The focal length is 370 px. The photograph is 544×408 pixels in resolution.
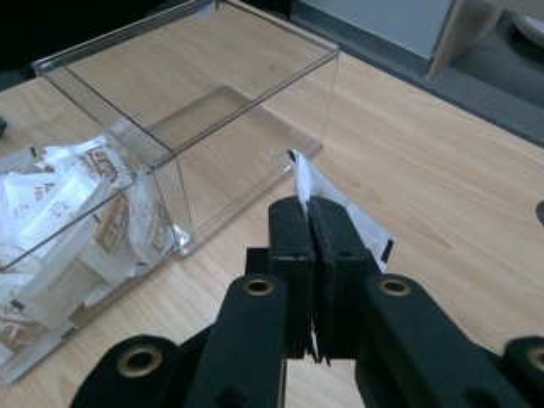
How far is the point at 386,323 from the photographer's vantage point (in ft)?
0.200

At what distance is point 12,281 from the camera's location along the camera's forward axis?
21.2cm

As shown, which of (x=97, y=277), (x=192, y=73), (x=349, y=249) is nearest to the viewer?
(x=349, y=249)

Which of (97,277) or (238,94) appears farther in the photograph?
(238,94)

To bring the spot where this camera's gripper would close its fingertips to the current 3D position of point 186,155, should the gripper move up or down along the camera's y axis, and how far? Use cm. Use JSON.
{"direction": "up", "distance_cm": 3.7}

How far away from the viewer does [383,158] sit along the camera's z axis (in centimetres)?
38.1

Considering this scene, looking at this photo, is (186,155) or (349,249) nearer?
(349,249)

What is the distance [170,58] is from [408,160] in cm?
26.4

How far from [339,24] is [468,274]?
1.622 m

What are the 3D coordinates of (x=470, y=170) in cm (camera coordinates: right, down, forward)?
(20.0, -3.4, 37.3)

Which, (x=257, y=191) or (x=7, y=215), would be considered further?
(x=257, y=191)

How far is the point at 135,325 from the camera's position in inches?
10.62

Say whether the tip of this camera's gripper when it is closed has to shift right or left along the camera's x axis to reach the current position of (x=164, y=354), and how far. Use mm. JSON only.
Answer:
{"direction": "left", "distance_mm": 25}

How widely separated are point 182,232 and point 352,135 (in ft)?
0.714

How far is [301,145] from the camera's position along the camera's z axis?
34.9cm

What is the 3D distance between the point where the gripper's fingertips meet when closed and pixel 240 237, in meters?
0.211

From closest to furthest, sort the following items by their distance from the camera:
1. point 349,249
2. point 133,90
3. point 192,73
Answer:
point 349,249, point 133,90, point 192,73

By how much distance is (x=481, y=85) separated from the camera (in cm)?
148.0

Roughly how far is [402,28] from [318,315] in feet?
5.422

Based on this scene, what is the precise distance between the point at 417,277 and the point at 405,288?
24.9 cm

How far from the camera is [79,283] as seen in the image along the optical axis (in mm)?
239

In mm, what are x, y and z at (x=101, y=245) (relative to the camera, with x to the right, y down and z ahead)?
(-111, 27, 239)

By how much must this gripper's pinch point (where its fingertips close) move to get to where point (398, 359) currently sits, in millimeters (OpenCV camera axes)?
(11, 18, -56)

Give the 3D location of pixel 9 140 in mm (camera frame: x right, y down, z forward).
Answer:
(-277, -67, 387)

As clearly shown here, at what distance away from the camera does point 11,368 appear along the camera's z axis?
0.238 metres

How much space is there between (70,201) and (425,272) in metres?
0.278

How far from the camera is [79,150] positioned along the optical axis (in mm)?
303
